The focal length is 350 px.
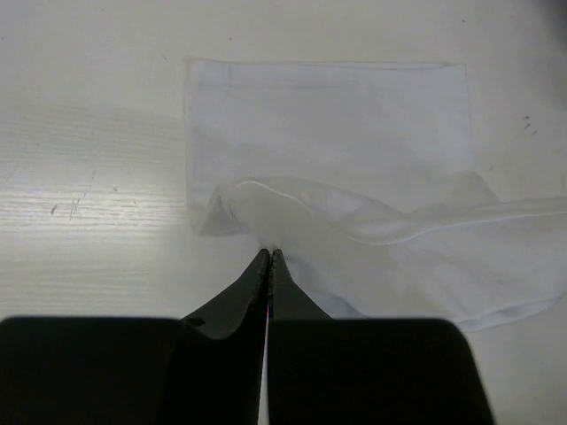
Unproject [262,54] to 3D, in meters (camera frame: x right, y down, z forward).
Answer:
(-0.020, -0.158, 0.339)

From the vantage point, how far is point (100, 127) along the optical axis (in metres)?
0.295

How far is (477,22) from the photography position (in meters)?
0.420

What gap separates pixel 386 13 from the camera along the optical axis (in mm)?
382

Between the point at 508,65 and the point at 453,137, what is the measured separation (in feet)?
0.433

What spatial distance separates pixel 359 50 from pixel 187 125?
0.659ft

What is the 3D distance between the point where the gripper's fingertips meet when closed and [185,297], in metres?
0.188

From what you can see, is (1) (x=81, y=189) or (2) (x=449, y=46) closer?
(1) (x=81, y=189)

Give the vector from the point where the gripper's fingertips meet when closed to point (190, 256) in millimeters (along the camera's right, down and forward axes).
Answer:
(-78, 20, 163)

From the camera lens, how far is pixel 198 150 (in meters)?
0.318

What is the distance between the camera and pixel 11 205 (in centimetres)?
27.5

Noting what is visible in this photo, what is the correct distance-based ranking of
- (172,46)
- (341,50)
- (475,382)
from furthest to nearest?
1. (341,50)
2. (172,46)
3. (475,382)

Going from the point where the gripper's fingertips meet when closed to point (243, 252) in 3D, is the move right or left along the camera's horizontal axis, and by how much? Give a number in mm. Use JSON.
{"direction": "left", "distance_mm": 32}

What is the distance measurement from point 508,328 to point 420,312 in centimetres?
23.1

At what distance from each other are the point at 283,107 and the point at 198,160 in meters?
0.099

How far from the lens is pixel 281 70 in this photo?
0.343 meters

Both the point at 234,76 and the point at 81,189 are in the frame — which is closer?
the point at 81,189

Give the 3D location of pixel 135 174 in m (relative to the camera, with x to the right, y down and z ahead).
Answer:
(-0.129, -0.036, 0.302)

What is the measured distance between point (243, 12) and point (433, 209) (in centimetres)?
28.3

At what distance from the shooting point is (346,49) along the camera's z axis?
1.200ft

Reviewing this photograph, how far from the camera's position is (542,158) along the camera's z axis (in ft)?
1.452

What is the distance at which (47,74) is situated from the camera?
11.23 inches

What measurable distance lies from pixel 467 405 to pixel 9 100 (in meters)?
0.359

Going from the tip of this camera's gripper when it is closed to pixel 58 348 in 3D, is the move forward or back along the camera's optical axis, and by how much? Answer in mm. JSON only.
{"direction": "back", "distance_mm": 117}

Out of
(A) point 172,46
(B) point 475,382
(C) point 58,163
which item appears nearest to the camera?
(B) point 475,382

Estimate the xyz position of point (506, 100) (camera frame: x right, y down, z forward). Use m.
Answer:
(0.277, -0.143, 0.428)

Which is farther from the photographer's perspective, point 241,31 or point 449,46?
point 449,46
